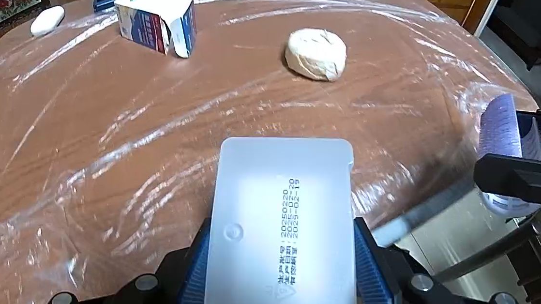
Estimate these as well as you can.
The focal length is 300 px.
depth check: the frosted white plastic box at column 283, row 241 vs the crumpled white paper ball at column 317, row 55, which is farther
the crumpled white paper ball
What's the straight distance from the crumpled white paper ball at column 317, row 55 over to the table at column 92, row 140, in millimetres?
193mm
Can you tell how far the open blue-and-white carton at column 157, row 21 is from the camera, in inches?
9.0in
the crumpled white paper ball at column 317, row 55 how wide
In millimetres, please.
53mm
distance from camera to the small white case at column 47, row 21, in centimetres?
27.1cm
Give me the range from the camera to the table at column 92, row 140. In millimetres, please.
194mm
